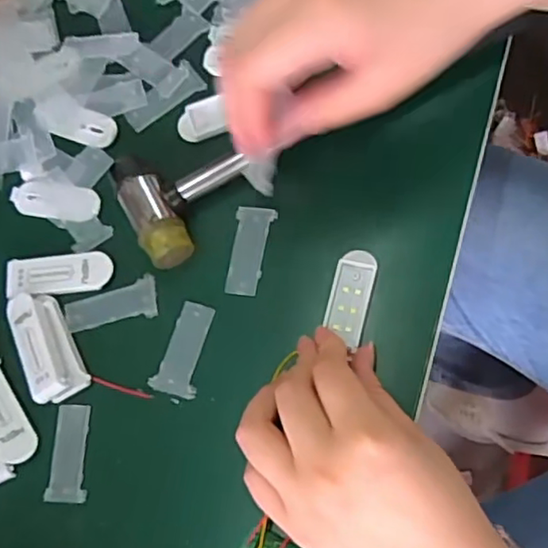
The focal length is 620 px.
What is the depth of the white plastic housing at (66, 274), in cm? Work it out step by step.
Edge pixels: (5, 280), (114, 269)
Physical size ~ 5.8 cm
Size in the image = sqrt((114 - 5)**2 + (280 - 269)**2) = 110 px
Distance = focal length * physical size / size in the image = 620 * 5.8 / 110 = 32.7 cm
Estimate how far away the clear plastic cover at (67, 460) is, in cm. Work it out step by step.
Edge pixels: (70, 404), (64, 504)
Physical size ~ 5.0 cm
Size in the image = sqrt((70 - 64)**2 + (504 - 404)**2) = 100 px
Distance = focal length * physical size / size in the image = 620 * 5.0 / 100 = 31.0 cm
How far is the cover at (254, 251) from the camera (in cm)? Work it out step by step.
Edge pixels: (258, 207), (244, 296)
Physical size ~ 4.7 cm
Size in the image = sqrt((258 - 244)**2 + (296 - 207)**2) = 90 px
Distance = focal length * physical size / size in the image = 620 * 4.7 / 90 = 32.4 cm
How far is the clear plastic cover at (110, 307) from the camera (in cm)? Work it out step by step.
Edge pixels: (67, 323), (156, 294)
Physical size ~ 4.9 cm
Size in the image = sqrt((156 - 67)**2 + (323 - 294)**2) = 94 px
Distance = focal length * physical size / size in the image = 620 * 4.9 / 94 = 32.3 cm
